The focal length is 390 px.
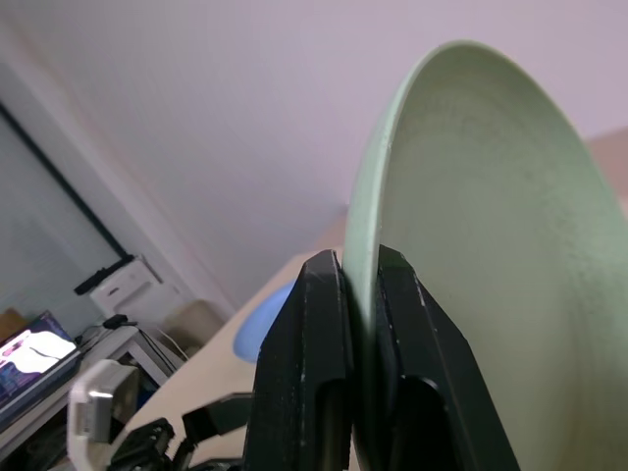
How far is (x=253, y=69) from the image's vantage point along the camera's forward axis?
33.32 inches

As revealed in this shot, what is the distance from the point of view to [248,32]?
806 mm

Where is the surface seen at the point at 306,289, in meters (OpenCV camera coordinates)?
(0.000, 0.010, 0.070)

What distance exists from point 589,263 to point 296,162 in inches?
31.01

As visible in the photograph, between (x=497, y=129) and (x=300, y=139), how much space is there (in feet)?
2.458

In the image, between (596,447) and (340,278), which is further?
(596,447)

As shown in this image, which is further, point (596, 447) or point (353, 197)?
point (596, 447)

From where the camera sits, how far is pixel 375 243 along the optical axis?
75 mm

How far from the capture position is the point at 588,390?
165 mm

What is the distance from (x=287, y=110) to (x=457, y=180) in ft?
2.483

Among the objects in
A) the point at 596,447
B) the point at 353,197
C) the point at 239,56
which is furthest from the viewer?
the point at 239,56

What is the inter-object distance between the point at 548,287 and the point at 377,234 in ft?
0.486

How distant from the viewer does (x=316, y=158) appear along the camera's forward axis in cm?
89.4

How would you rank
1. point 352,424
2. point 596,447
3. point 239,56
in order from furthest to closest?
point 239,56 → point 596,447 → point 352,424

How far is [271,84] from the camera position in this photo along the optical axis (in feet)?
2.769

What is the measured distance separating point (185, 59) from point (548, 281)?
963 mm

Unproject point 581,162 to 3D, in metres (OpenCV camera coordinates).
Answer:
(0.129, -0.034, 0.181)

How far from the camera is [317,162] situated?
89.8cm

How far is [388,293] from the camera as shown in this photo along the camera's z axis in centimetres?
6.9

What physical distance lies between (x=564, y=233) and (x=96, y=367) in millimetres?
276

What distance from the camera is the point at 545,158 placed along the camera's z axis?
179mm

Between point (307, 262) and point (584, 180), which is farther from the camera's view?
point (584, 180)

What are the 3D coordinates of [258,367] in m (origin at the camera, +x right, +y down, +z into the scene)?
(-0.008, 0.021, 0.062)
